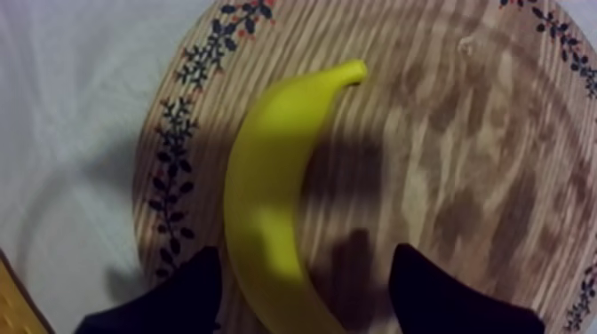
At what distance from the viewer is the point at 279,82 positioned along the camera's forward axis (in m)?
0.172

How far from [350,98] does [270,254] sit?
0.089 meters

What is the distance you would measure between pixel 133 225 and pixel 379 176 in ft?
0.459

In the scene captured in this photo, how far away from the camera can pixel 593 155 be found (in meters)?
0.166

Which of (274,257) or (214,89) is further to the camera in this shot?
(214,89)

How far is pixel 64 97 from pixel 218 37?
0.116m

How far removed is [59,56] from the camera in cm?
18.7

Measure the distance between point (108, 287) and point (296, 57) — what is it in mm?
183

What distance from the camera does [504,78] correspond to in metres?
0.173

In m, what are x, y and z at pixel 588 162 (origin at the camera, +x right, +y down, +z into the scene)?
(0.192, -0.006, 0.167)

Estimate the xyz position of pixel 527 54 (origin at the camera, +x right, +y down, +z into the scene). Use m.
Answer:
(0.142, -0.072, 0.169)

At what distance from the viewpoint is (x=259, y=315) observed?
156 millimetres

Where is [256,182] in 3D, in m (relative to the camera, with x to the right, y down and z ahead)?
(-0.019, 0.005, 0.155)

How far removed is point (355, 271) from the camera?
0.180m

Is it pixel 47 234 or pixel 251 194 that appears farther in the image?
pixel 47 234

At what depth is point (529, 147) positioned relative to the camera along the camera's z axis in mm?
173

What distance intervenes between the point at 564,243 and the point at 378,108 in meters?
0.156

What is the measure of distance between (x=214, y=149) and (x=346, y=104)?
0.073m

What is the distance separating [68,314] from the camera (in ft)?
0.634

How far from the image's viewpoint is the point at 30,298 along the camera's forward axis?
0.195 m
